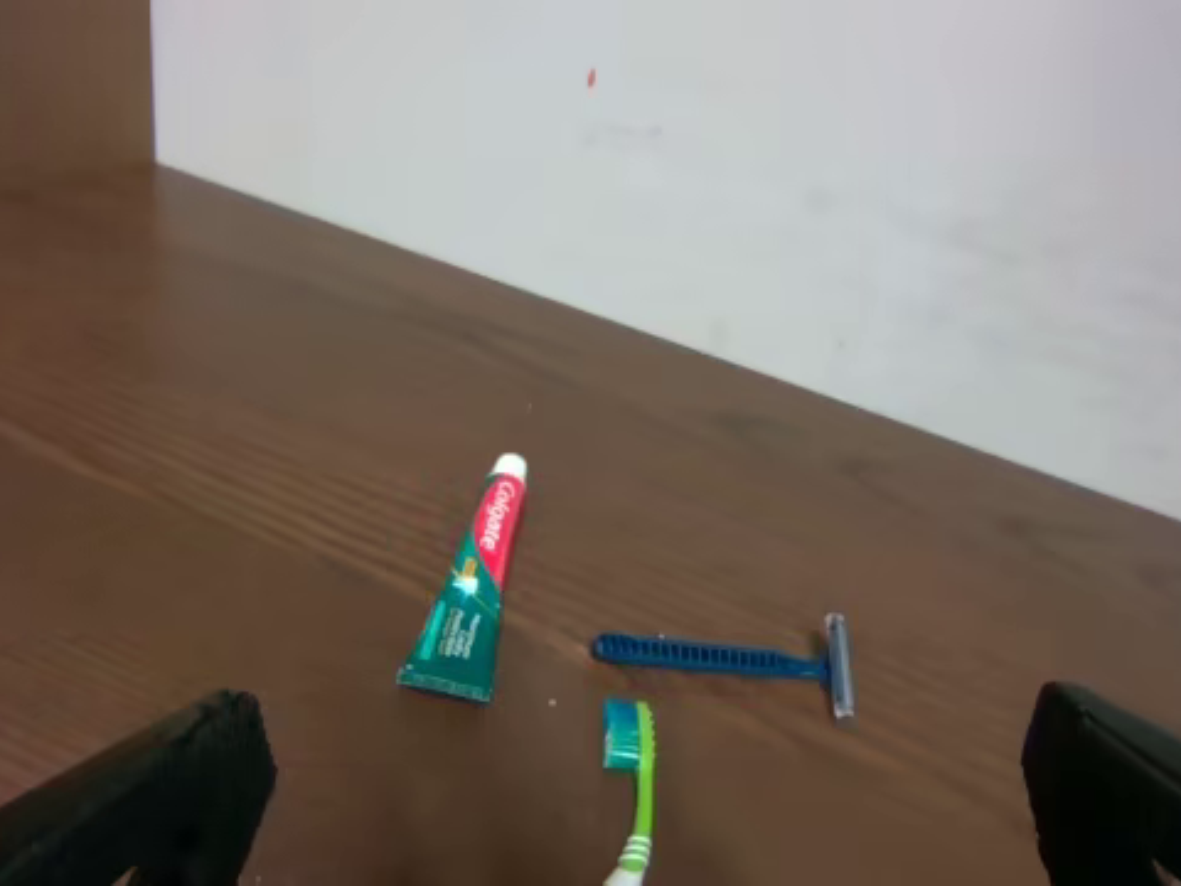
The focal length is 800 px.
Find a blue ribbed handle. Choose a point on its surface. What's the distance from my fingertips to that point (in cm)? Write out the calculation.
Where the fingertips would meet: pixel (620, 728), depth ≈ 9.5 cm
Blue ribbed handle: pixel (618, 648), depth ≈ 33.2 cm
Ahead = object depth - fingertip depth = 33.2 - 9.5 = 23.7 cm
Right of the fingertips ≈ -0.3 cm
Down from the fingertips ≈ 5.0 cm
Straight-line distance = √(ahead² + right² + down²) = √(23.7² + (-0.3)² + 5.0²) = 24.2 cm
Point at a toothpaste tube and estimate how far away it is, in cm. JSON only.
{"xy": [451, 665], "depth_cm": 29.7}
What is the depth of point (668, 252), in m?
0.598
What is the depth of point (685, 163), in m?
0.566
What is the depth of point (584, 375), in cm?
54.4
